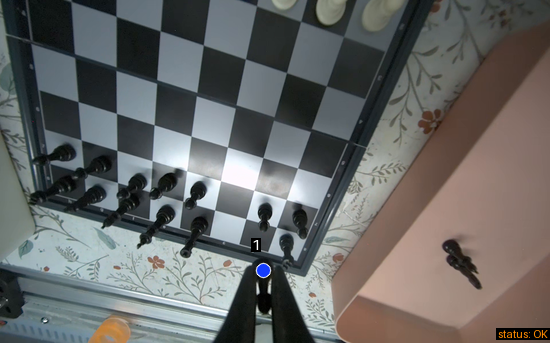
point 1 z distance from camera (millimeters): 93
